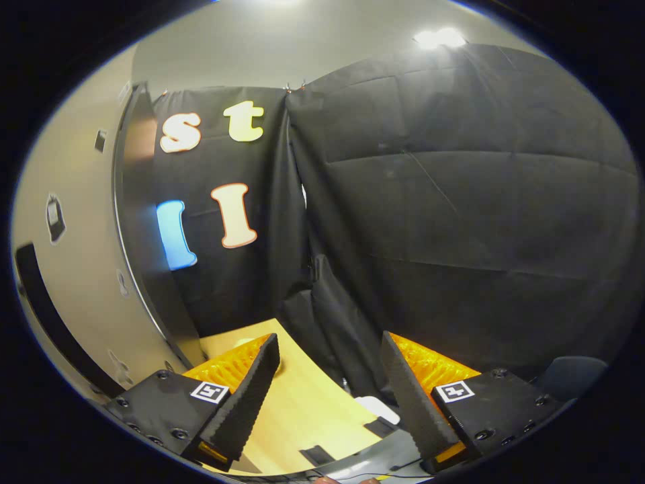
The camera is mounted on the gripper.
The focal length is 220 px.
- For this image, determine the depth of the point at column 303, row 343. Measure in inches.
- About 42.7 in from the camera.
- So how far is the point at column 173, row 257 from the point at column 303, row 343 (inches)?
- roughly 33.5 in
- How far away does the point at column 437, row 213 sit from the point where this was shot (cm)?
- Somewhere near 58.1 cm.
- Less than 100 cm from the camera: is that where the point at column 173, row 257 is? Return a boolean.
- true
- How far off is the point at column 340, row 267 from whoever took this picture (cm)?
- Estimated at 93.6 cm.
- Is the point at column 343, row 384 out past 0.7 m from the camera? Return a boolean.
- true
